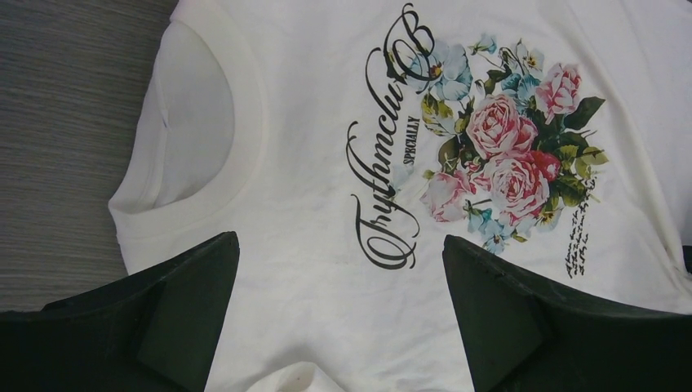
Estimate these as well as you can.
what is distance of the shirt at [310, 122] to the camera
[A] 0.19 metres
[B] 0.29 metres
[B] 0.29 metres
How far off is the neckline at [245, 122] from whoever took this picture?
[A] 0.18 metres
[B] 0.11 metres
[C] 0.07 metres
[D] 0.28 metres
[D] 0.28 metres
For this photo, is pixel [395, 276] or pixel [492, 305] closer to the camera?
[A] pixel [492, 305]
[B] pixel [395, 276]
[A] pixel [492, 305]
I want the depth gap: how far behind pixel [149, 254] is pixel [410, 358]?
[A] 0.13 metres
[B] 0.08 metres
[B] 0.08 metres
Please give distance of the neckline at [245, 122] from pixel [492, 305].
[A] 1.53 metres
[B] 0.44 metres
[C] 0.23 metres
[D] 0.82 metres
[C] 0.23 metres
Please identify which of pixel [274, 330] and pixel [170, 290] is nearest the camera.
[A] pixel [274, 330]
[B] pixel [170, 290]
[B] pixel [170, 290]
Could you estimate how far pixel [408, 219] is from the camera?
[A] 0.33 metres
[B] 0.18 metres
[A] 0.33 metres
